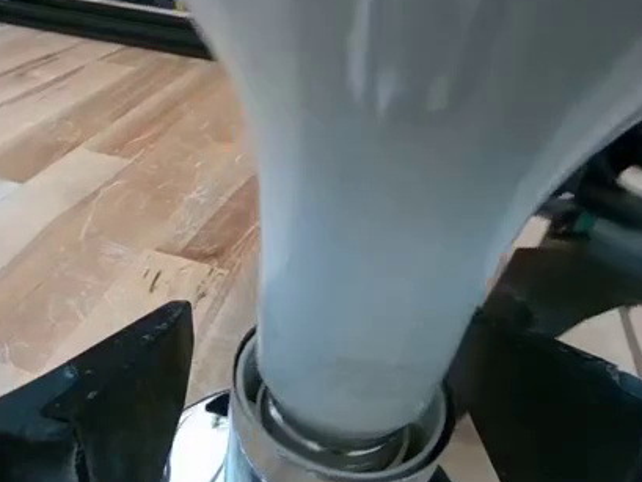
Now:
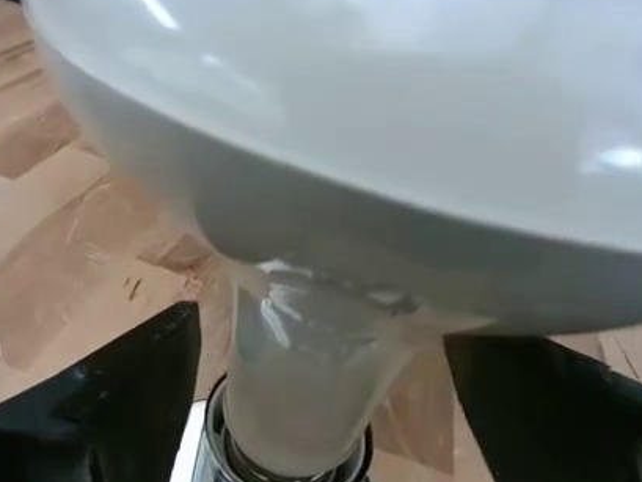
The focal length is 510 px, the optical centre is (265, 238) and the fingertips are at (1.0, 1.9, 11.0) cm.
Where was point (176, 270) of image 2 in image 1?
[199, 260]
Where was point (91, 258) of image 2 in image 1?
[107, 253]
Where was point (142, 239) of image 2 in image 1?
[161, 231]
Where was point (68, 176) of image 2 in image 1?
[79, 176]
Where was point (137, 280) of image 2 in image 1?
[157, 272]
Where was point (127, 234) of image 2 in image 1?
[146, 227]
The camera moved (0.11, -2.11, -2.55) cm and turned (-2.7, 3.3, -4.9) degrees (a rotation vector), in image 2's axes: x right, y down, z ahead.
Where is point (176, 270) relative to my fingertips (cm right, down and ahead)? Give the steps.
Same point in image 1: (199, 260)
Lens distortion: small
Without the rotation = (199, 260) rotated by (2.7, -3.3, 4.9) degrees = (168, 229)
Disparity in y = 229 - 270 = -41 px
Pixels from centre = 229 - 238 = -9 px
Depth = (focal length * move down - pixels from centre * move ahead) / disparity = (510 * (-2.11) - (-9) * (-2.55)) / (-41) = (-1076.1 - 22.95) / (-41) = -1099.05 / (-41) = 26.8 cm
Right of the camera = (x - centre x) * depth / focal length = (176 - 265) * 26.8 / 510 = -4.7 cm
Down from the camera = (y - centre y) * depth / focal length = (270 - 238) * 26.8 / 510 = 1.7 cm
Offset = (right, down, depth) - fingertips = (-4.7, 1.7, 26.8) - (1.0, 1.9, 11.0) = (-5.7, -0.2, 15.8) cm
Between the fingers? no
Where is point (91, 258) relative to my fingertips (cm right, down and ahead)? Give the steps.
Same point in image 1: (107, 253)
Lens distortion: small
Without the rotation = (107, 253) rotated by (2.7, -3.3, 4.9) degrees = (74, 214)
Disparity in y = 214 - 258 = -44 px
Pixels from centre = 214 - 238 = -24 px
Depth = (focal length * move down - pixels from centre * move ahead) / disparity = (510 * (-2.11) - (-24) * (-2.55)) / (-44) = (-1076.1 - 61.2) / (-44) = -1137.3 / (-44) = 25.8 cm
Right of the camera = (x - centre x) * depth / focal length = (91 - 265) * 25.8 / 510 = -8.8 cm
Down from the camera = (y - centre y) * depth / focal length = (258 - 238) * 25.8 / 510 = 1.0 cm
Offset = (right, down, depth) - fingertips = (-8.8, 1.0, 25.8) - (1.0, 1.9, 11.0) = (-9.8, -0.9, 14.8) cm
Between the fingers? no
